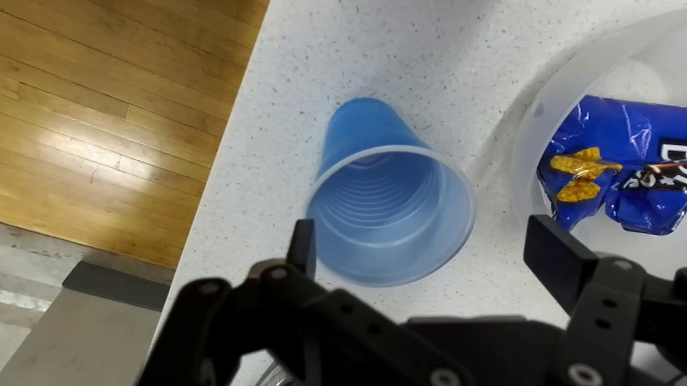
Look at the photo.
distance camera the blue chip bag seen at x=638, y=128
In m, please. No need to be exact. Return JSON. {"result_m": 0.27}
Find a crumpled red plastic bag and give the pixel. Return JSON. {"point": null}
